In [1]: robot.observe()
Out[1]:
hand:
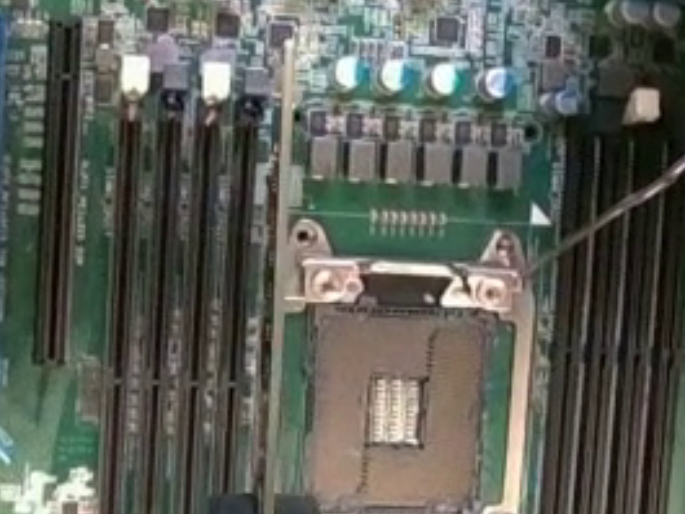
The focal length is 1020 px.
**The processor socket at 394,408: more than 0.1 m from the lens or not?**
yes

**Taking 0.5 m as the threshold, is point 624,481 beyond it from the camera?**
no

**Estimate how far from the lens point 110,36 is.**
0.260 m

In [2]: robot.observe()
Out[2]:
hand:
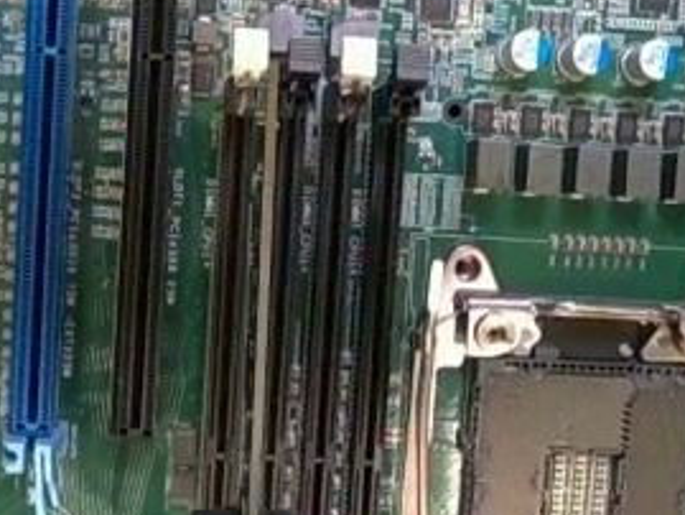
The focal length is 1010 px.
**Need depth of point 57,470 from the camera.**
0.195 m

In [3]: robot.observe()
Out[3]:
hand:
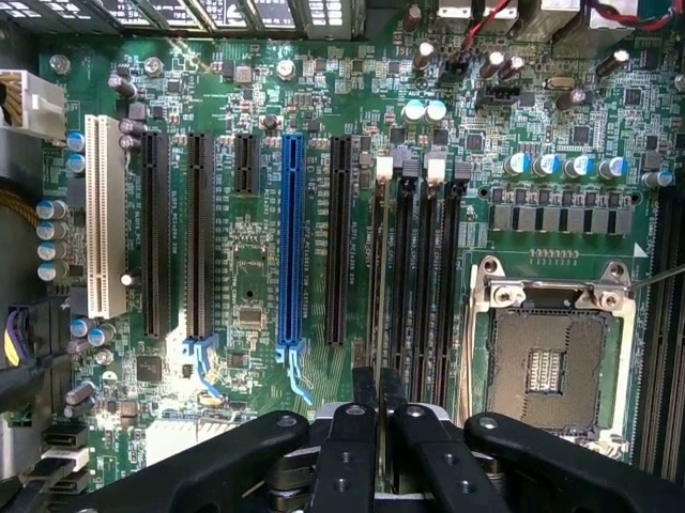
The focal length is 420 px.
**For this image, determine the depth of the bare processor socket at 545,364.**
0.188 m

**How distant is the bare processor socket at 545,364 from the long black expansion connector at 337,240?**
0.109 m

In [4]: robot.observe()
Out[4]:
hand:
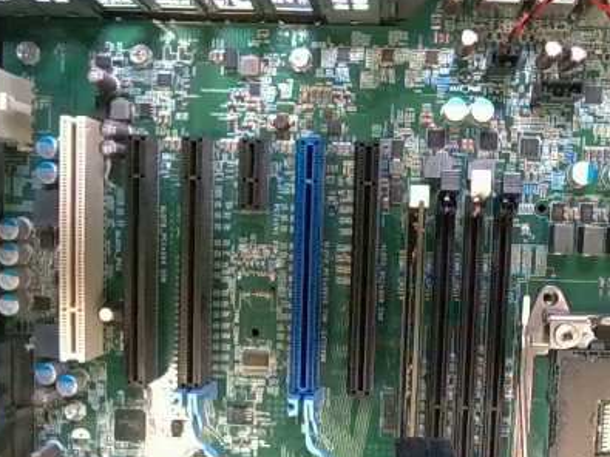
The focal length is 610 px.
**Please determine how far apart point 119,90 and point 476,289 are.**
0.147 m

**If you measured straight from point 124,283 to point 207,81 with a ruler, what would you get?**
0.078 m

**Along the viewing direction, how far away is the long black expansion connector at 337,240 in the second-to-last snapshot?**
0.180 m

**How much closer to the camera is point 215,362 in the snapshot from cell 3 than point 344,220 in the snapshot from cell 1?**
0.087 m

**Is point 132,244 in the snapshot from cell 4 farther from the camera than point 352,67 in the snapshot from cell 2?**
yes

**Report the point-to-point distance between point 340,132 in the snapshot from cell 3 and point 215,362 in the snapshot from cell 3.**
0.118 m

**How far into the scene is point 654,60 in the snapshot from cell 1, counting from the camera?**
0.300 m

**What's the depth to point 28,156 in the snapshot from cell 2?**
0.186 m

